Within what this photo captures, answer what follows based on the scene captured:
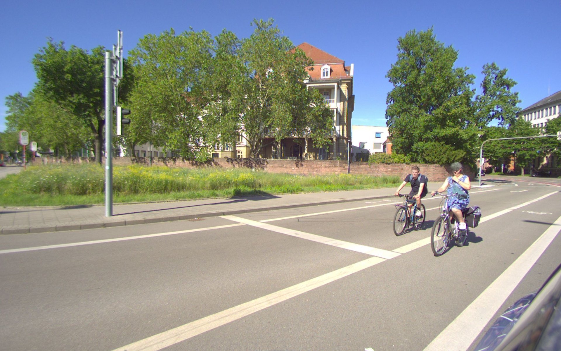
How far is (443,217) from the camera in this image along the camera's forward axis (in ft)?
17.5

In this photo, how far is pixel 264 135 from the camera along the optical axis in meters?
47.7

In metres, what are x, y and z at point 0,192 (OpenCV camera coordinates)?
(-10.64, 0.74, 11.18)

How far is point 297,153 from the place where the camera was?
5765cm

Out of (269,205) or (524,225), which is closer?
(524,225)

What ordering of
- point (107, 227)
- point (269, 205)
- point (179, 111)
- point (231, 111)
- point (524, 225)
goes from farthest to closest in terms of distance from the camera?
point (179, 111) > point (231, 111) > point (269, 205) > point (524, 225) > point (107, 227)

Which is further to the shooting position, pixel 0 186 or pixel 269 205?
pixel 0 186

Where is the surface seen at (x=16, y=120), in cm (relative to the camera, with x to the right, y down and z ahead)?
(-4489, -850, 4995)

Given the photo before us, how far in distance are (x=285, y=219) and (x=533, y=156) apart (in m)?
98.4

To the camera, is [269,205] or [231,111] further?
[231,111]

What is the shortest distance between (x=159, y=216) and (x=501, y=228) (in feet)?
31.5

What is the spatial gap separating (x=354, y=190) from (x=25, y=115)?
55.8m

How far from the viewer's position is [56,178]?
37.1 feet

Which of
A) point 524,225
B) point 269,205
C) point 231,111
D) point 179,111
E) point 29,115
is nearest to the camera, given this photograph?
point 524,225

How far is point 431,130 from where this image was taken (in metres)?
39.2

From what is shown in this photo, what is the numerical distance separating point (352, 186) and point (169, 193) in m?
12.7

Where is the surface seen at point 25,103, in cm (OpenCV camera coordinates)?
(-4499, -1181, 5200)

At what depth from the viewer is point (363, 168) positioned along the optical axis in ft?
116

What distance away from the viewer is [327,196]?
50.2ft

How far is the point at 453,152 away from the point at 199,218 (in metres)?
36.8

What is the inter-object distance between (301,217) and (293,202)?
10.7 feet

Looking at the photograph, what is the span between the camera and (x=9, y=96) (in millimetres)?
50816

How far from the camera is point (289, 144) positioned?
4983 centimetres
